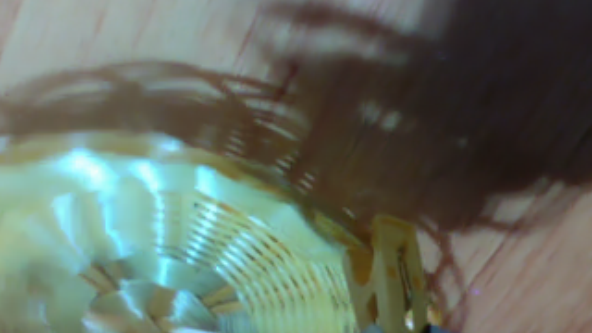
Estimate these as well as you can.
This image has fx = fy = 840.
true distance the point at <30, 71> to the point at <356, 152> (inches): 4.3
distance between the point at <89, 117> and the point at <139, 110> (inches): 0.7
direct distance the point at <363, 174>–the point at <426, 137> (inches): 1.0
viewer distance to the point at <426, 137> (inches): 10.7
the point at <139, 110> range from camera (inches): 10.7
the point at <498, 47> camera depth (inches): 10.0
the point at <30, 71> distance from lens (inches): 10.4
